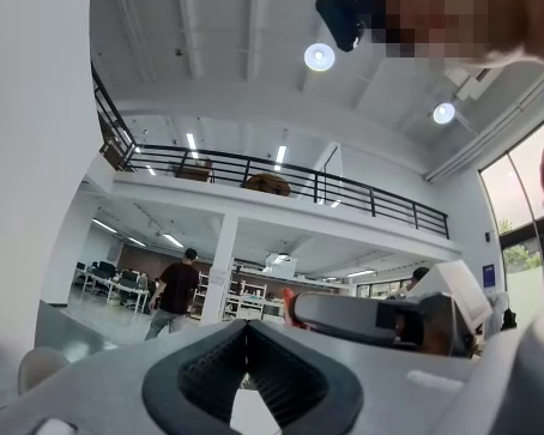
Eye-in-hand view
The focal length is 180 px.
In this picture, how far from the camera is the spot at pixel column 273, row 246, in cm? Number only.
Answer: 484.2
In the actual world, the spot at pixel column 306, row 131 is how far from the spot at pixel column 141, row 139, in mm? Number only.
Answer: 6271
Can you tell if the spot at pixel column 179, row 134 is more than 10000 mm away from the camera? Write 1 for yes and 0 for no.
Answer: 0
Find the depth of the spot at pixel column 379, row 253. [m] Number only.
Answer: 4.277
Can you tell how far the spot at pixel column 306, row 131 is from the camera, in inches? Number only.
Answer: 168.4
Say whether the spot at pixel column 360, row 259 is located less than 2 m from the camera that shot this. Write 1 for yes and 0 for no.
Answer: 0
